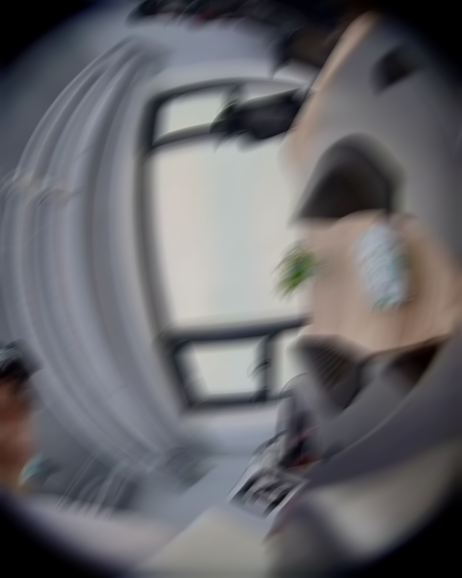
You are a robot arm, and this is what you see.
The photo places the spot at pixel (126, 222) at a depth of 73cm.
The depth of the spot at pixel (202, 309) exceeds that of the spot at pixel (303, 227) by 46cm.
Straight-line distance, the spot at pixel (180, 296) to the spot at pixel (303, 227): 97cm.
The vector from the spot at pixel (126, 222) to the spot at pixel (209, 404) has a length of 182cm.
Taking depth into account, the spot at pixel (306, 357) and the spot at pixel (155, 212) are 127cm apart.
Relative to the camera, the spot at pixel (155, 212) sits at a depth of 95cm.
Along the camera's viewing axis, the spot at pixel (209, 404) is 118cm out.
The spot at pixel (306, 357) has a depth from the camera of 7cm.
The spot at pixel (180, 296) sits 106cm from the camera.
